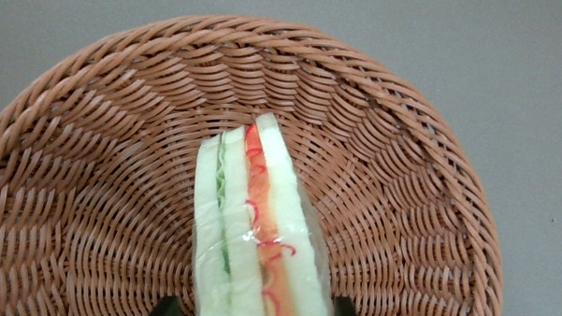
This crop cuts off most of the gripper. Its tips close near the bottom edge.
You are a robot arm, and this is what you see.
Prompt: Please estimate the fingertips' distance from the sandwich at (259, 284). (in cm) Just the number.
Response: 3.4

